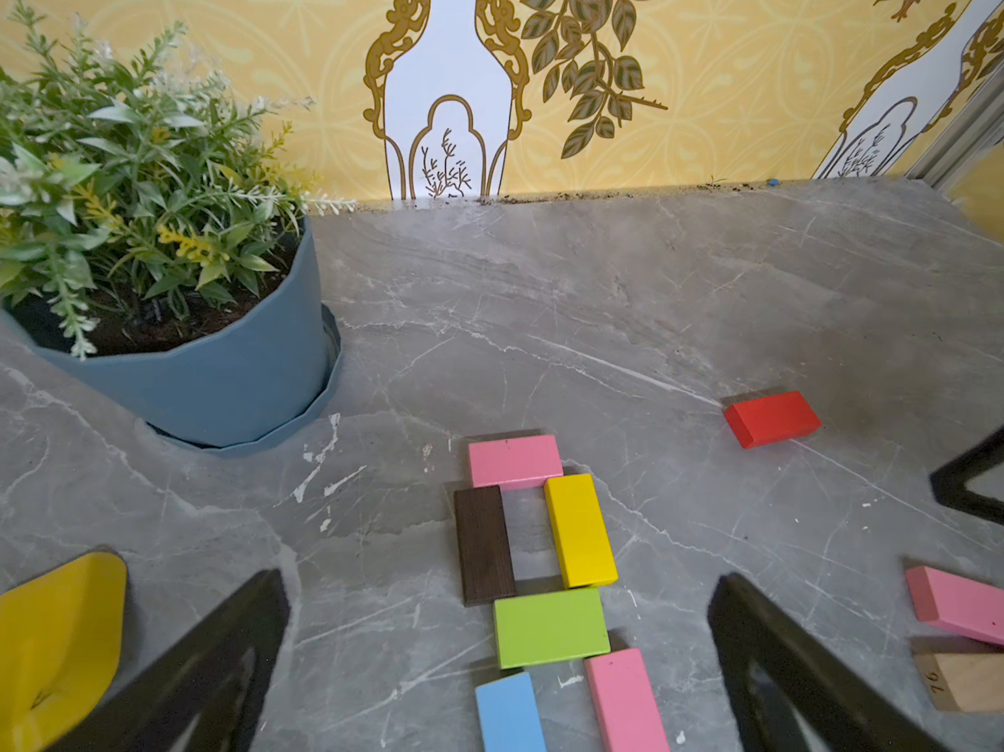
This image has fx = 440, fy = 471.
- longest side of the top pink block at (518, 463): 0.059 meters
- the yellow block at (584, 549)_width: 0.031 meters
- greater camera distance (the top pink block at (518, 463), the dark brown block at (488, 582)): the top pink block
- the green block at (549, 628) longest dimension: 0.059 meters
